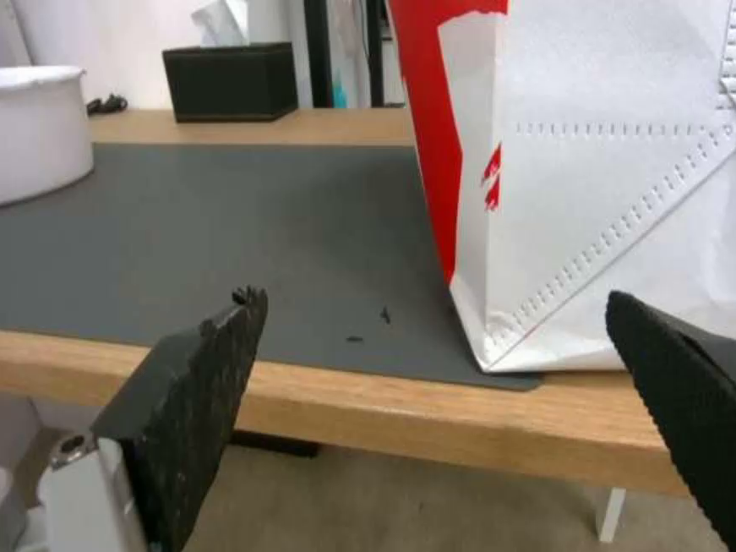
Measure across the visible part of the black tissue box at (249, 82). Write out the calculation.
Physical span: about 22.8 cm
Edges: (169, 87), (295, 80)
Span in the image = sqrt((295 - 169)^2 + (87 - 80)^2) = 126 px
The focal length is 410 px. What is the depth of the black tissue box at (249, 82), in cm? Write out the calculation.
Depth = focal length * physical span / span in the image = 410 * 22.8 / 126 = 74.2 cm
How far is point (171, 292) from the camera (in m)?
0.31
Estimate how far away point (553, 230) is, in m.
0.20
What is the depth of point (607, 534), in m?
1.05
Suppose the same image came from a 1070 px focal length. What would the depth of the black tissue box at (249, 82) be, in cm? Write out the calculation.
Depth = focal length * physical span / span in the image = 1070 * 22.8 / 126 = 193.6 cm
